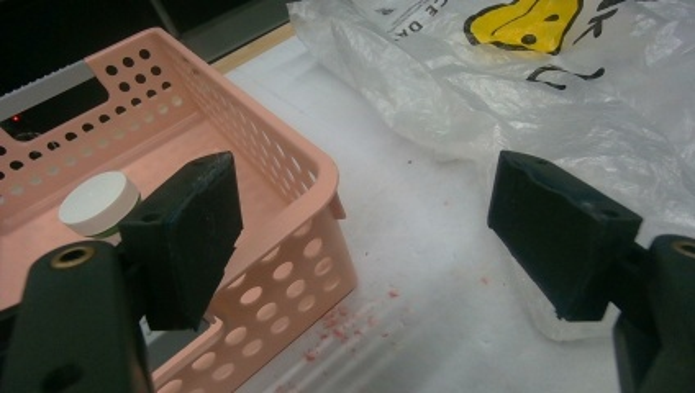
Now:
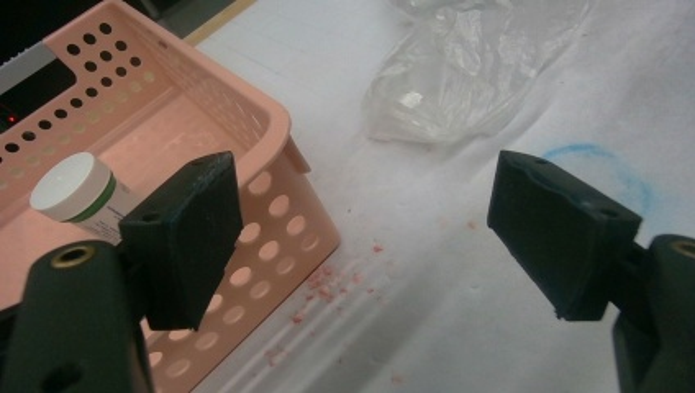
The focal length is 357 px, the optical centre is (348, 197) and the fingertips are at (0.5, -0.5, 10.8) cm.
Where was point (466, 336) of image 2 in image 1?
[477, 389]
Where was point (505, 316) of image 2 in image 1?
[516, 373]
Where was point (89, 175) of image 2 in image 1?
[120, 195]
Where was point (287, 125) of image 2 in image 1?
[336, 179]
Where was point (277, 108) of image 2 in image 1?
[323, 157]
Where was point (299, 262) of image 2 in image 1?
[319, 301]
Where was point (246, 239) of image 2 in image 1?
[279, 276]
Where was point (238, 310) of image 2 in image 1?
[257, 343]
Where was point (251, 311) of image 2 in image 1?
[268, 345]
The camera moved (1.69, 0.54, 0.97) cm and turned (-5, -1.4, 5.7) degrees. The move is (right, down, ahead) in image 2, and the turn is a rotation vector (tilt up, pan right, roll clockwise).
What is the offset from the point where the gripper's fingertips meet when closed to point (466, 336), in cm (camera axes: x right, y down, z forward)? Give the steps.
Same point in image 1: (477, 389)
Lens distortion: small
With the camera's turn undone = (477, 389) rotated by (5, 1.4, -5.7) degrees = (498, 339)
Parallax in x = 498 - 466 = 32 px
Pixels from centre = 498 - 348 = 150 px
Depth = (focal length * move right - pixels from centre * move ahead) / parallax = (357 * 1.69 - 150 * 0.97) / 32 = (603.33 - 145.5) / 32 = 457.83 / 32 = 14.3 cm
Right of the camera = (x - centre x) * depth / focal length = (466 - 348) * 14.3 / 357 = 4.7 cm
Down from the camera = (y - centre y) * depth / focal length = (336 - 197) * 14.3 / 357 = 5.6 cm
Offset = (right, down, depth) - fingertips = (4.7, 5.6, 14.3) - (0.5, -0.5, 10.8) = (4.2, 6.1, 3.5) cm
Would the fingertips close on that exact spot? no
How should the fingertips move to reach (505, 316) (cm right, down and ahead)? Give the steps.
Same point in image 1: (516, 373)
Lens distortion: small
With the camera's turn undone = (516, 373) rotated by (5, 1.4, -5.7) degrees = (535, 320)
Parallax in x = 535 - 505 = 30 px
Pixels from centre = 535 - 348 = 187 px
Depth = (focal length * move right - pixels from centre * move ahead) / parallax = (357 * 1.69 - 187 * 0.97) / 30 = (603.33 - 181.39) / 30 = 421.94 / 30 = 14.1 cm
Right of the camera = (x - centre x) * depth / focal length = (505 - 348) * 14.1 / 357 = 6.2 cm
Down from the camera = (y - centre y) * depth / focal length = (316 - 197) * 14.1 / 357 = 4.7 cm
Offset = (right, down, depth) - fingertips = (6.2, 4.7, 14.1) - (0.5, -0.5, 10.8) = (5.7, 5.2, 3.3) cm
Would the fingertips close on that exact spot? no
